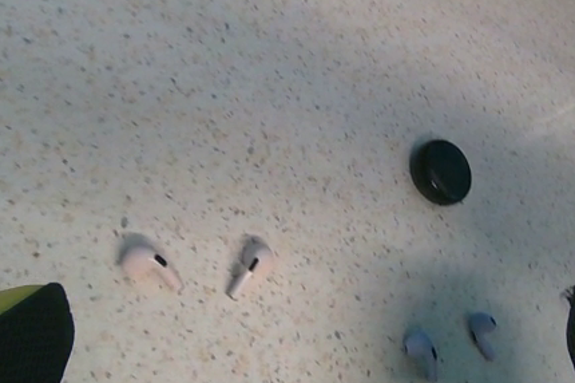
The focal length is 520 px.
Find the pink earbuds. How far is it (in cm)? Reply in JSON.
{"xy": [150, 265], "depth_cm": 24.9}
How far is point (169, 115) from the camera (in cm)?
29.3
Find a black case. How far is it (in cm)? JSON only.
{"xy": [440, 172], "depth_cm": 36.8}
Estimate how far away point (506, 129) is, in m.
0.46
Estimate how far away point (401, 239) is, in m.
0.35
